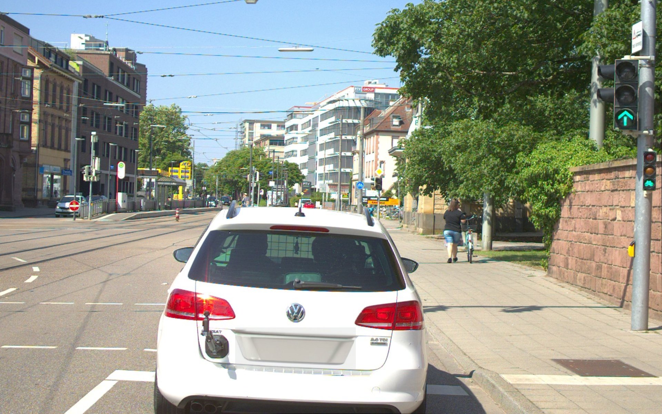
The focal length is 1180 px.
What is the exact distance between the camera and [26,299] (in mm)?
16616

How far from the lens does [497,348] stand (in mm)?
12605

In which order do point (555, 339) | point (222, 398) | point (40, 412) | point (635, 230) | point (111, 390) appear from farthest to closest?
1. point (635, 230)
2. point (555, 339)
3. point (111, 390)
4. point (40, 412)
5. point (222, 398)

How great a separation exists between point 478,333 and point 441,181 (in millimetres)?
38440

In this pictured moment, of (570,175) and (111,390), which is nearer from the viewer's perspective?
(111,390)

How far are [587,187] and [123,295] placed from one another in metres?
7.96

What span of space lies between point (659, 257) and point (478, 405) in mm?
7323

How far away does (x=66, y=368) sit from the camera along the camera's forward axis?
10106 millimetres

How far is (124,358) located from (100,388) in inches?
63.9

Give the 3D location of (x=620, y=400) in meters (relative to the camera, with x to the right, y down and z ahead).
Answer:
(2.19, 1.47, 8.87)

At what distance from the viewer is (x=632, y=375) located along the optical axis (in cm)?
1030

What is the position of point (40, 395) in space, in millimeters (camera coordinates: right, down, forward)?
(-2143, 1419, 8769)

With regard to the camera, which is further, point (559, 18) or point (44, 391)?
point (559, 18)

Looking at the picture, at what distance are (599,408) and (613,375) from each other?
177cm

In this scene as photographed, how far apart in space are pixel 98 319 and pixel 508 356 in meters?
4.97

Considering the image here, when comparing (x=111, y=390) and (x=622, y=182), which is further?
(x=622, y=182)

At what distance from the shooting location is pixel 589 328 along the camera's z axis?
14.4 meters

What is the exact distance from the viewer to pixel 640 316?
13.8m

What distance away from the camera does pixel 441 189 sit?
172 ft

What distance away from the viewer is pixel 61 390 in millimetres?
8994

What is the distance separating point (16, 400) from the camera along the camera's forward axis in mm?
8625

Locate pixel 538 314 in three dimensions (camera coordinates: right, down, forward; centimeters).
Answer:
(287, 152, 1618)

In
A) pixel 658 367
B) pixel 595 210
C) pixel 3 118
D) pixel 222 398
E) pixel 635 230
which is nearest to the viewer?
pixel 222 398
